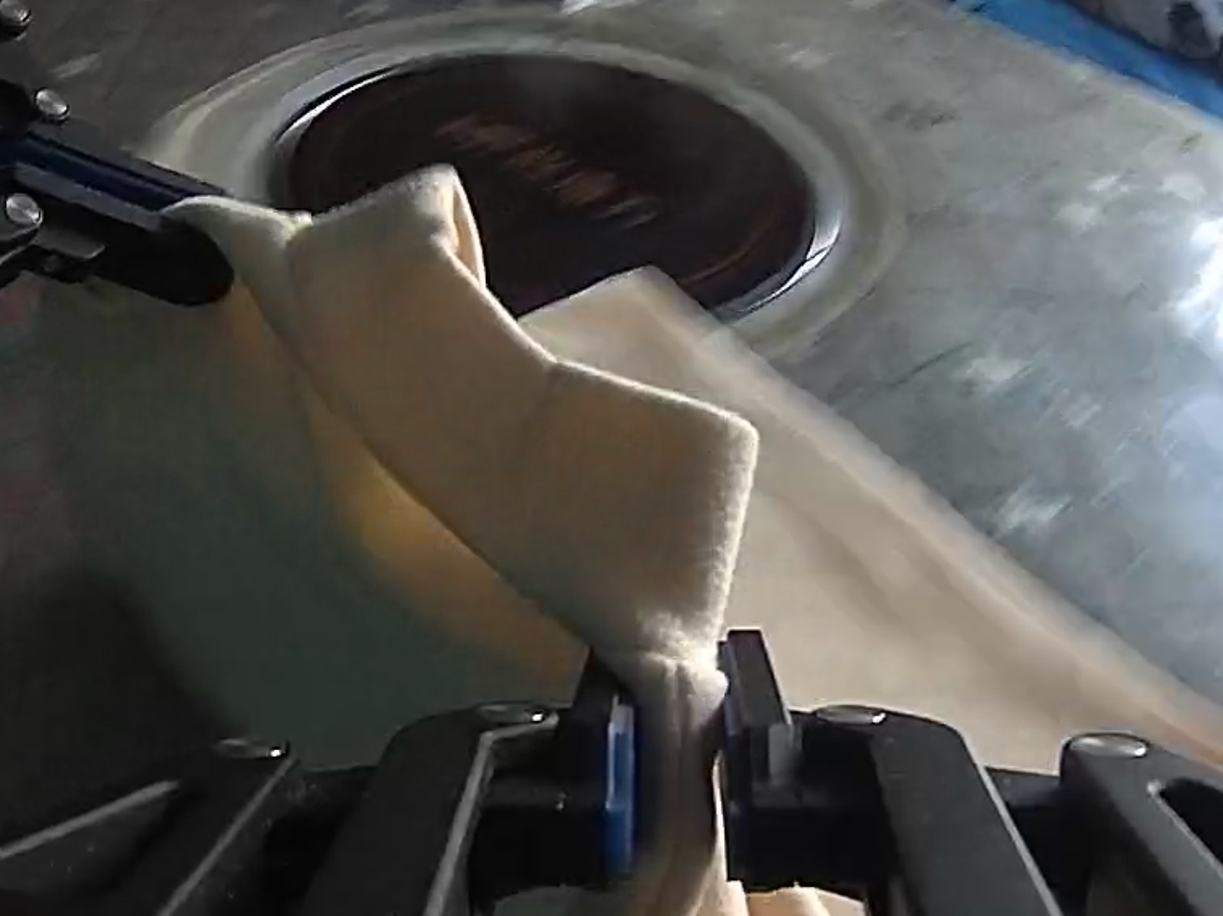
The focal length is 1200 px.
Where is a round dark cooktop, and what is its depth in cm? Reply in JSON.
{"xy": [596, 174], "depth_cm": 50.7}
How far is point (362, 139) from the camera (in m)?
0.506
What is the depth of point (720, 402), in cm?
39.0
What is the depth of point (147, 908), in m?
0.063
